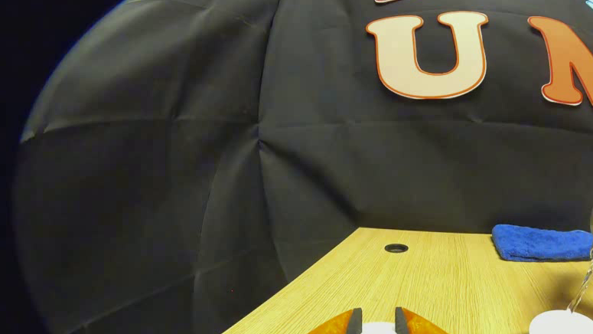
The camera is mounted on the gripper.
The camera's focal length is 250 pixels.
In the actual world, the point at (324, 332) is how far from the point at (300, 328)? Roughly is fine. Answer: 20 cm
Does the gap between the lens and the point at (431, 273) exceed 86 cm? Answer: no
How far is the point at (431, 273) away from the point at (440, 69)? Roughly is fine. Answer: 56 cm
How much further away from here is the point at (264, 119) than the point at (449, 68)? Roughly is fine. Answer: 23 cm
